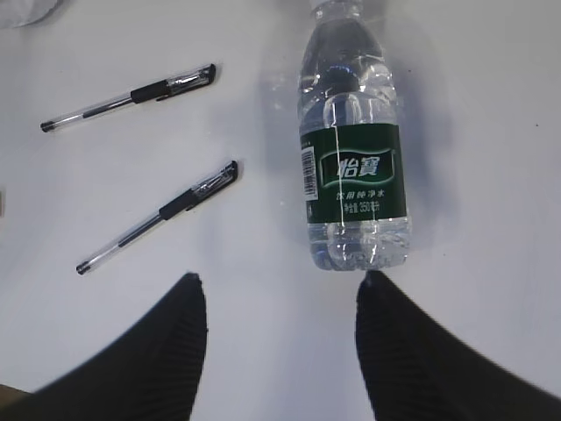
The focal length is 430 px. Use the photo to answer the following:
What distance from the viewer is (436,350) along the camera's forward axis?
7.9cm

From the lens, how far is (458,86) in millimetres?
277

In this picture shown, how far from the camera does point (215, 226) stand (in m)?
0.32

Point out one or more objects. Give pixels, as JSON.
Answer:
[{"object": "water bottle", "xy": [355, 171]}]

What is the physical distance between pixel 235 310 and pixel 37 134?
215mm

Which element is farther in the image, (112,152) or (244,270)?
(112,152)

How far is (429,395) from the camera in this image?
0.225ft

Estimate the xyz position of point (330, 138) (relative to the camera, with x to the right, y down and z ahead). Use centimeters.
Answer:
(2.7, -3.1, 23.9)

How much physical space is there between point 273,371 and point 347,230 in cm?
13.2

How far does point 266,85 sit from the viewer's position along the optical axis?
30.7 centimetres

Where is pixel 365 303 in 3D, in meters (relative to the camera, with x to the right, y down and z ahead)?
(0.021, 0.028, 0.109)

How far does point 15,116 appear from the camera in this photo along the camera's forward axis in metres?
0.36

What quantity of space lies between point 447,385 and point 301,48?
26.8cm

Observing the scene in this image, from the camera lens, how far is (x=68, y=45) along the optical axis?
0.35m

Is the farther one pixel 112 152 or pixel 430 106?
pixel 112 152

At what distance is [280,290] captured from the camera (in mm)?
303

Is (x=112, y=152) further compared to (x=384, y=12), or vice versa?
(x=112, y=152)

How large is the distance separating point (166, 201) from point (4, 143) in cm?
15.5
